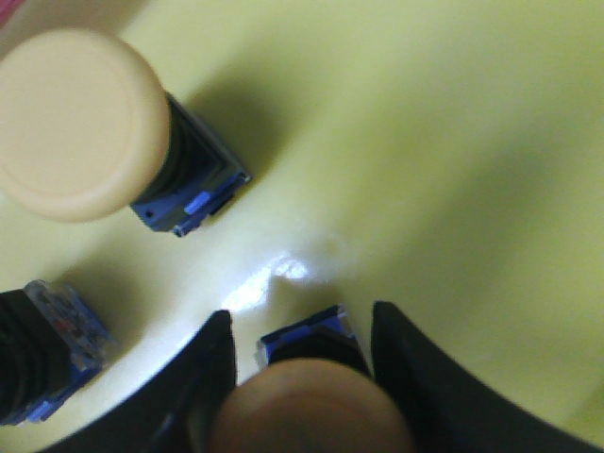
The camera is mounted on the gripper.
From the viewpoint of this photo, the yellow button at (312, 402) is 79 mm away.
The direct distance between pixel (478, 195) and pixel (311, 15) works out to 90 mm.
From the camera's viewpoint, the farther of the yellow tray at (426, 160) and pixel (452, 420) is the yellow tray at (426, 160).
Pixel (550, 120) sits 163 mm from the camera.
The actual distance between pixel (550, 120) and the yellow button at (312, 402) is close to 136 mm.
